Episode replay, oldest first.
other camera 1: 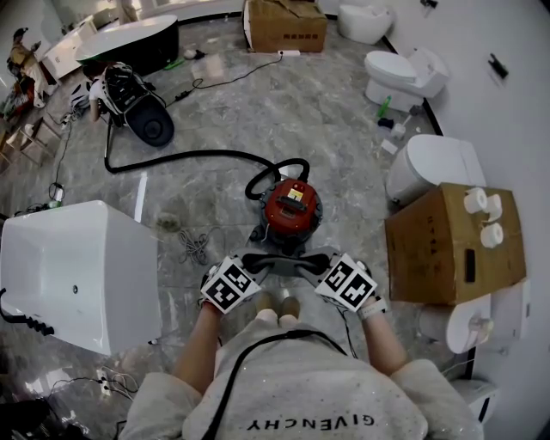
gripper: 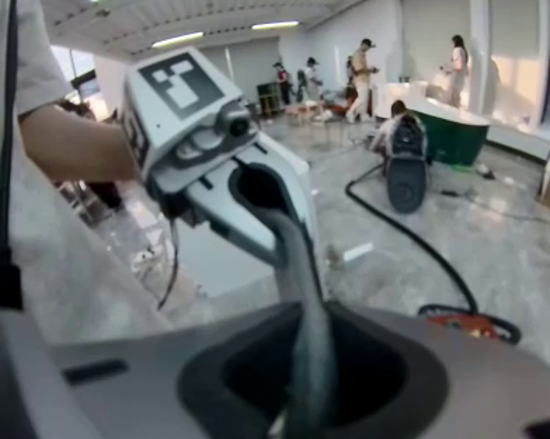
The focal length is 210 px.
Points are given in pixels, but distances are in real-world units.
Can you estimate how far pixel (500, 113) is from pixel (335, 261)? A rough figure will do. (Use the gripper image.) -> Looks like 338 centimetres.
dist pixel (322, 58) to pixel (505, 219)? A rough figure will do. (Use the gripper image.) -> About 668 centimetres apart.
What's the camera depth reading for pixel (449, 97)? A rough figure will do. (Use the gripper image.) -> Roughly 234 centimetres.
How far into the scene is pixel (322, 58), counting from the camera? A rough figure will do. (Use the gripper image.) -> Around 535 centimetres.
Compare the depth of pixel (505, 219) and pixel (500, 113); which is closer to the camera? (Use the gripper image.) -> Pixel (505, 219) is in front.
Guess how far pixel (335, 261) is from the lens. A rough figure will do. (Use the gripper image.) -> About 122 centimetres from the camera.
